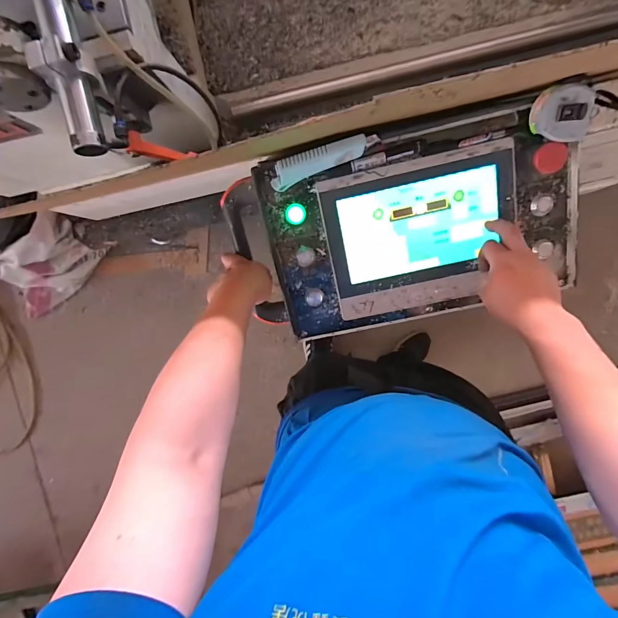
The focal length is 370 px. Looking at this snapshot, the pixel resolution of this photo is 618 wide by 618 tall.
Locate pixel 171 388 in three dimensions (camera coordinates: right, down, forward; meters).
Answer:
(-0.128, 0.074, 0.339)

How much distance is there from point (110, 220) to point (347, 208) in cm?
96.0

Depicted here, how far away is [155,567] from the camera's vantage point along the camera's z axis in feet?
0.770

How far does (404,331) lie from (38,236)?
127.3 cm

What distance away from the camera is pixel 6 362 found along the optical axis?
58.56 inches

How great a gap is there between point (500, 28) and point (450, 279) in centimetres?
69.9

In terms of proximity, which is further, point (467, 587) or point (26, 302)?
point (26, 302)

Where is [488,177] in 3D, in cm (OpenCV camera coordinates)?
(25.3, -18.5, 51.4)

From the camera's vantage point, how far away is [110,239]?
117.4cm

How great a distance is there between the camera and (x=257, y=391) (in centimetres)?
142.8

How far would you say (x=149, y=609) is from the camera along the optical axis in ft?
0.722

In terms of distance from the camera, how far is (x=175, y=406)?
32.7 centimetres

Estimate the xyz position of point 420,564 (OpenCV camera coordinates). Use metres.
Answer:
(0.072, 0.165, 0.236)

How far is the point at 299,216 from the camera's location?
0.525 meters

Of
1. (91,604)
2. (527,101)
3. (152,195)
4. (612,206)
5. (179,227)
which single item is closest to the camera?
(91,604)

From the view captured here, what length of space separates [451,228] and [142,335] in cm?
145.5

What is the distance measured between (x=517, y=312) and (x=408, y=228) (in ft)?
0.613

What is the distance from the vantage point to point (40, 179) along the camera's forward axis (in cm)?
85.5

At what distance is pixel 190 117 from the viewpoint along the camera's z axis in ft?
1.844

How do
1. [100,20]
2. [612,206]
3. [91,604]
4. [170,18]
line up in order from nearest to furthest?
1. [91,604]
2. [100,20]
3. [170,18]
4. [612,206]

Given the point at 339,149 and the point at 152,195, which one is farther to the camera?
the point at 152,195

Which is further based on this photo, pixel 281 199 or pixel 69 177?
pixel 69 177

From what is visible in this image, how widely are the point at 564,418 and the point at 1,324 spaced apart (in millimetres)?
1887
